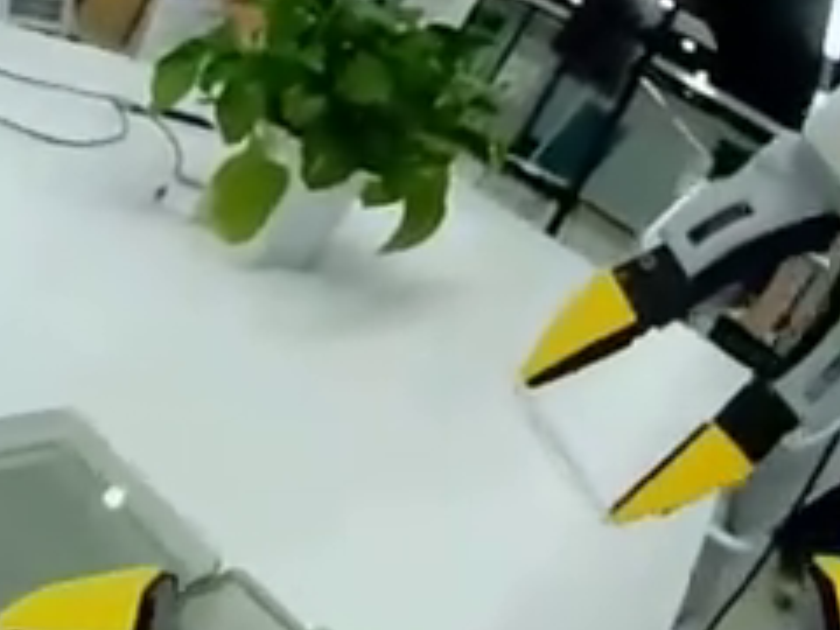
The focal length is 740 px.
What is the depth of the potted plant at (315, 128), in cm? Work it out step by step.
Actual span ~ 27.6 cm
Edges: (215, 229), (423, 21)
Span in pixels = sqrt((423 - 215)**2 + (229 - 21)**2) = 294 px
Distance = focal length * actual span / span in pixels = 740 * 27.6 / 294 = 69.5 cm
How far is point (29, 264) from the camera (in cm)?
45.3
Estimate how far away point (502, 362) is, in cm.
82.6
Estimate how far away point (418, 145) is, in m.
0.666
